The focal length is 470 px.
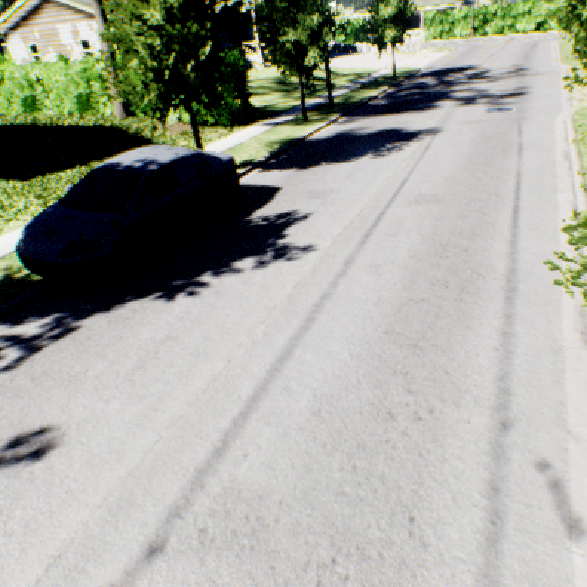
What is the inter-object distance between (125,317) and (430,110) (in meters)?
16.1

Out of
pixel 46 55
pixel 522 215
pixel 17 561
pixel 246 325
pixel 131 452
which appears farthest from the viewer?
pixel 46 55

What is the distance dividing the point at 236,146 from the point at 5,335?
432 inches

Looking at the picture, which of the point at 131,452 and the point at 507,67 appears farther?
the point at 507,67

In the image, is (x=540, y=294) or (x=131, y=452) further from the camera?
(x=540, y=294)

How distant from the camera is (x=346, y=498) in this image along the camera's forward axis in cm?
443

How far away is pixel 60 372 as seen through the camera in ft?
22.4

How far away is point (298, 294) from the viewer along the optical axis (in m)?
7.61

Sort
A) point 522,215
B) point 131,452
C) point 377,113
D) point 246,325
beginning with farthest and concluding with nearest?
point 377,113, point 522,215, point 246,325, point 131,452

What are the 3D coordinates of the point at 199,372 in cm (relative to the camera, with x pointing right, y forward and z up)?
(-115, 631, -98)

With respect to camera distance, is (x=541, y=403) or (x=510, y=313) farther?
(x=510, y=313)

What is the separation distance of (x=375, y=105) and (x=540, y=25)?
1764 inches

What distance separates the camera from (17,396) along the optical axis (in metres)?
6.53

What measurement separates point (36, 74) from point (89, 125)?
5.84 metres

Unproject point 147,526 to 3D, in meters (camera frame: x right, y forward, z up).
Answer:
(-1.25, 4.57, -2.04)

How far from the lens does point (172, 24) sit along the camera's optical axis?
11.0m

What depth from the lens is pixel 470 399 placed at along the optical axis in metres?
5.15

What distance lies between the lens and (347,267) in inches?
320

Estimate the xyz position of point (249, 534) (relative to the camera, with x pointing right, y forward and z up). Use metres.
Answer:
(-0.34, 4.32, -2.04)

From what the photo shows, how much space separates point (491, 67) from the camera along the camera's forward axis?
94.3 ft

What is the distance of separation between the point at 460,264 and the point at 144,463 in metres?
5.41

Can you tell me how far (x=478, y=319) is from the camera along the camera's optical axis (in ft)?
20.8

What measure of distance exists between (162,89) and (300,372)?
9077 millimetres
